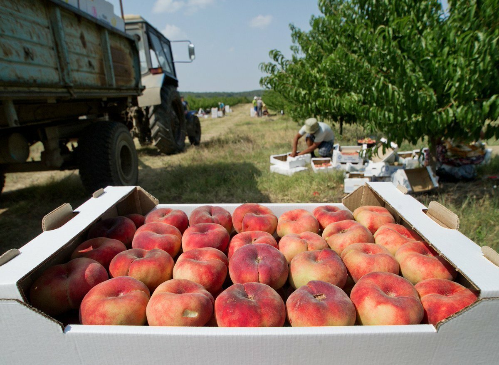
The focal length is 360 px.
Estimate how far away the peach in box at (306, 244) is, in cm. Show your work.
Edges: (280, 251), (320, 236)
Actual size: about 6.0 cm
Size in the image = sqrt((320 - 280)^2 + (251 - 236)^2) = 43 px
Distance = focal length * actual size / size in the image = 360 * 6.0 / 43 = 50.2 cm
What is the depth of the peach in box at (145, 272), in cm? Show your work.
Edges: (108, 270), (172, 270)
Actual size: about 8.1 cm
Size in the image = 172 - 108 = 64 px
Distance = focal length * actual size / size in the image = 360 * 8.1 / 64 = 45.6 cm
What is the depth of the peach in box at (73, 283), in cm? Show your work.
Edges: (39, 310), (92, 259)
Actual size: about 8.3 cm
Size in the image = sqrt((92 - 39)^2 + (310 - 259)^2) = 74 px
Distance = focal length * actual size / size in the image = 360 * 8.3 / 74 = 40.4 cm
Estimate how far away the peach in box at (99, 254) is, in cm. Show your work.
Edges: (71, 259), (126, 248)
Actual size: about 7.7 cm
Size in the image = sqrt((126 - 71)^2 + (259 - 248)^2) = 56 px
Distance = focal length * actual size / size in the image = 360 * 7.7 / 56 = 49.5 cm
